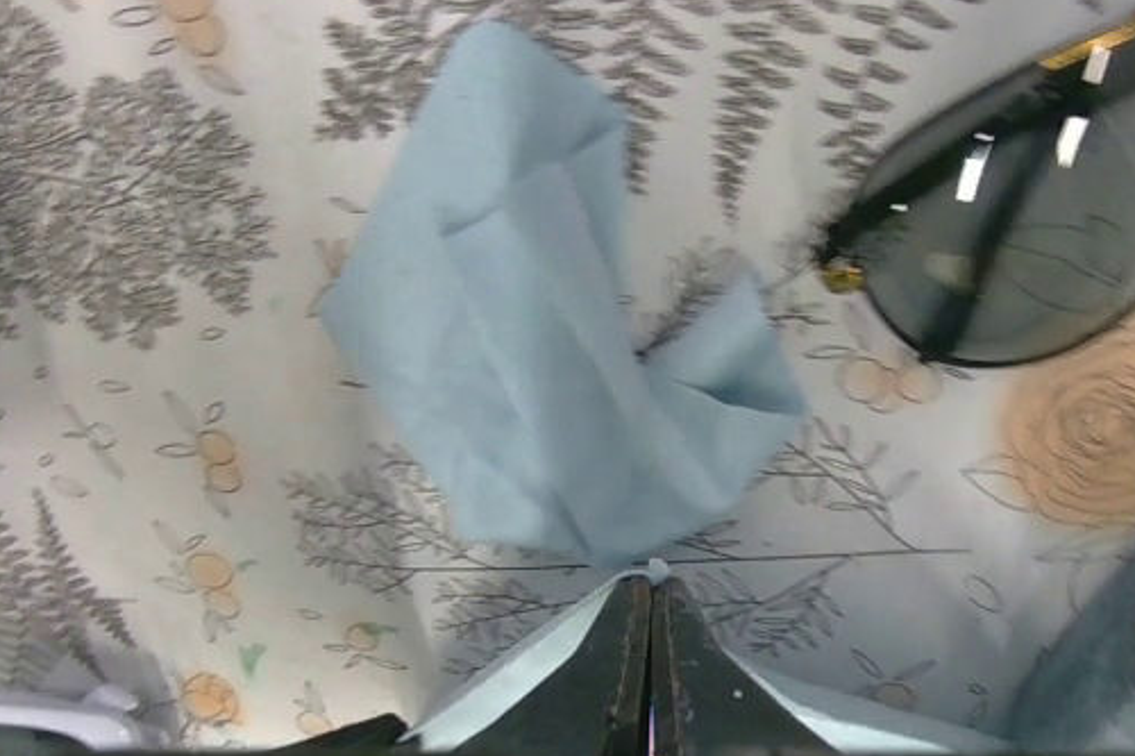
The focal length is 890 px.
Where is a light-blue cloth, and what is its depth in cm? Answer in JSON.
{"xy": [475, 312], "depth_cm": 17.6}
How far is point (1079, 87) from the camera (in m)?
0.15
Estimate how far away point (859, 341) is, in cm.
17.1
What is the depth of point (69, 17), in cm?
17.4
